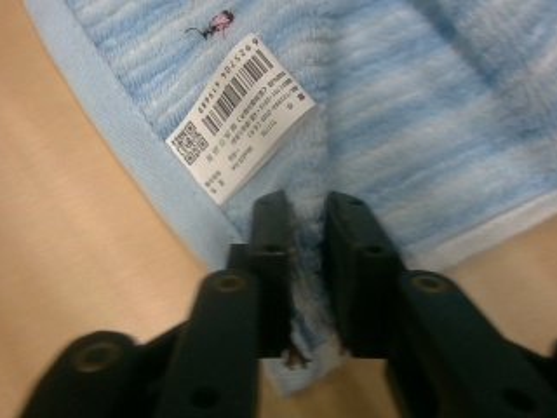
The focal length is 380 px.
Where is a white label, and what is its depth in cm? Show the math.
Pixel: (239, 117)
Opposite edges: (187, 167), (284, 70)
Span in pixels = sqrt((284 - 187)^2 + (167 - 70)^2) = 137 px
Actual span: about 4.5 cm
Distance from the camera = focal length * actual span / span in pixels = 380 * 4.5 / 137 = 12.5 cm
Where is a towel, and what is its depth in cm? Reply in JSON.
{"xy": [442, 96], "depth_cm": 12.3}
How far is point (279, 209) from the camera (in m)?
0.097
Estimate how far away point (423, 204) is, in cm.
11.5
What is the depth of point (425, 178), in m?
0.117
